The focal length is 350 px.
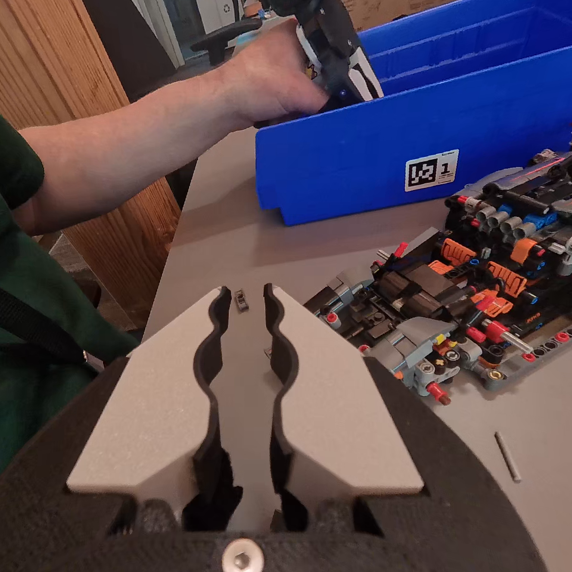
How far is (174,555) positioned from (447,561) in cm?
4.1

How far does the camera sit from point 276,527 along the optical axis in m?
0.166

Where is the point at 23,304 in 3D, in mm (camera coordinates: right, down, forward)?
(-172, 13, 209)

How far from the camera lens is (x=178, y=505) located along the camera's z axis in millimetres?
66

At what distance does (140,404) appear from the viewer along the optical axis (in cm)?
7.3

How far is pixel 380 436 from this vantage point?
0.072m

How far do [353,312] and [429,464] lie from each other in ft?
0.555

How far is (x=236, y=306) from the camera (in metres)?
0.303

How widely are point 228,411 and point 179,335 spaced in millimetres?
150

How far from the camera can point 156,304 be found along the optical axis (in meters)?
0.329

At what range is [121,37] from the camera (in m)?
1.020

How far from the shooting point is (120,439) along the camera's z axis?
6.5cm

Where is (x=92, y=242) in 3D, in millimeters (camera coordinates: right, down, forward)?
(-373, -79, 640)

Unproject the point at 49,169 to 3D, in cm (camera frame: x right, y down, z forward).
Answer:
(-25.2, -12.1, 35.6)

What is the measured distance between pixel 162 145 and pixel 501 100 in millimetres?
290

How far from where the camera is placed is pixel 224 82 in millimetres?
344
